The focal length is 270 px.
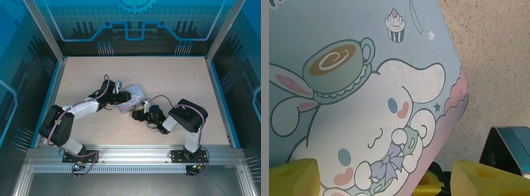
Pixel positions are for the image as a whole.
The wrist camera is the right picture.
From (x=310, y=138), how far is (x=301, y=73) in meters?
0.02

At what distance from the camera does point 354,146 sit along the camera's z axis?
113 millimetres

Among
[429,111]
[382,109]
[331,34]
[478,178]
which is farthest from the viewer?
[429,111]

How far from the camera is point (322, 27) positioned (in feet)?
0.33

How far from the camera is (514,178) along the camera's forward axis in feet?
0.26

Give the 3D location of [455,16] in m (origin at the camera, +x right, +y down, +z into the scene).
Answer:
(0.066, -0.096, 0.313)

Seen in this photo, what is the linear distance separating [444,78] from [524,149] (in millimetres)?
60

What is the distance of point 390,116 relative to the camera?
128 mm

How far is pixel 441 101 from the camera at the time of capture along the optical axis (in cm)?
15.5

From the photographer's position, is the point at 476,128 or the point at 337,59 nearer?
the point at 337,59

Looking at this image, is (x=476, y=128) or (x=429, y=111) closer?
(x=429, y=111)

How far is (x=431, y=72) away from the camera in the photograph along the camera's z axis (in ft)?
0.48

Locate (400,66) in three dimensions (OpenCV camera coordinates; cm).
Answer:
(0.1, -1.6, 13.1)

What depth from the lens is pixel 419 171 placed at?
0.476 feet

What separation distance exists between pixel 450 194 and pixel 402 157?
0.08 metres

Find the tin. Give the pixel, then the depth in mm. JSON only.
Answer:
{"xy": [298, 48], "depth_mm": 93}

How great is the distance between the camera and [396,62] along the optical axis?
12.8 centimetres

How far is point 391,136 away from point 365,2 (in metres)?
0.06
